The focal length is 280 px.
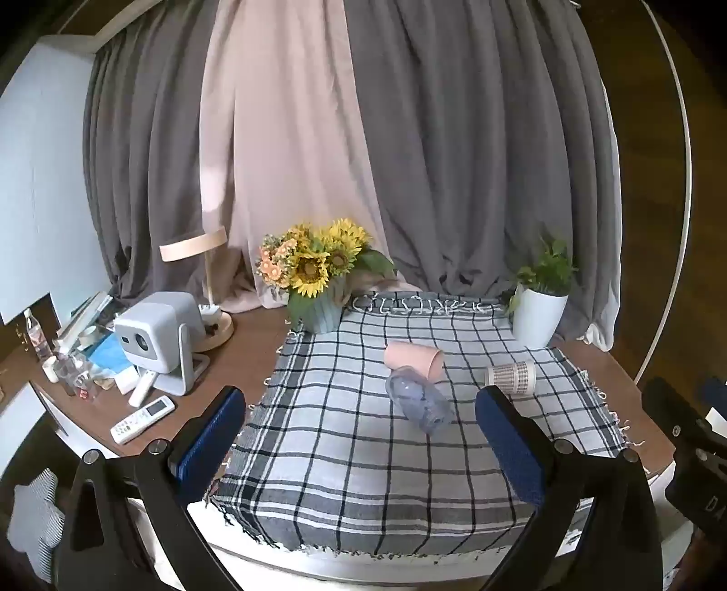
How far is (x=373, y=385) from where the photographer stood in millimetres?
532

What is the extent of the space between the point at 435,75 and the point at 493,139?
209 millimetres

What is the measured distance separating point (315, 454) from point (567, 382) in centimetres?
54.2

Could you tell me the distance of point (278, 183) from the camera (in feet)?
2.140

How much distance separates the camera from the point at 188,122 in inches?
22.39

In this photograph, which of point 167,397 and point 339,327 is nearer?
point 167,397

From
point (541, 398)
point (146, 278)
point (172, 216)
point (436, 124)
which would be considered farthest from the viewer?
point (146, 278)

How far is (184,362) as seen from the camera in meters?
0.473

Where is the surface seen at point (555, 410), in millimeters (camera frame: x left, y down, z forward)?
(-380, 198, 422)

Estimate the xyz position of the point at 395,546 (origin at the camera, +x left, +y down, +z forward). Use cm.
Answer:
(-4.7, 31.4, 26.9)

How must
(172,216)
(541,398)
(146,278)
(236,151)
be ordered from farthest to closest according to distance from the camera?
(146,278)
(172,216)
(236,151)
(541,398)

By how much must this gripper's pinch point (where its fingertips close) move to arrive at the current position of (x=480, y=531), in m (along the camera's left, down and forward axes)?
(-0.160, 0.262, 0.127)

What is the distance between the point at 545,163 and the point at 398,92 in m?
0.398

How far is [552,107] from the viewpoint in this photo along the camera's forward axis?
42.9 centimetres

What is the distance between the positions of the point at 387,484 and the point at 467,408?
21.3cm

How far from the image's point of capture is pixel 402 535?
269 mm

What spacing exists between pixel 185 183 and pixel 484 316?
0.970 metres

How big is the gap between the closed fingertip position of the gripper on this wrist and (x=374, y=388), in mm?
412

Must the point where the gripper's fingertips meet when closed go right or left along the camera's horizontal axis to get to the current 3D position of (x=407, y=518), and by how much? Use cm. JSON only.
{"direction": "right", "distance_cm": 6.2}

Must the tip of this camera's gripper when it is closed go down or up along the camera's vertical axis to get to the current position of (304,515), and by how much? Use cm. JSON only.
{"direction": "down", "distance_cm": 24.0}

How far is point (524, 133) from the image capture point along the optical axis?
0.520 m

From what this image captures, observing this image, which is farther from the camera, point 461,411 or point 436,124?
point 436,124

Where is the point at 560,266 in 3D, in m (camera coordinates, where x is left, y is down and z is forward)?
(-0.447, -0.095, 0.506)

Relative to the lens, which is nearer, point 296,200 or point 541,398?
point 541,398

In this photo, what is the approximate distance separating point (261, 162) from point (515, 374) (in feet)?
2.492

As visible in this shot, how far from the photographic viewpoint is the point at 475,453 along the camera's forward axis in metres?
0.373

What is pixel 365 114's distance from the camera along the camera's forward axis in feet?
1.991
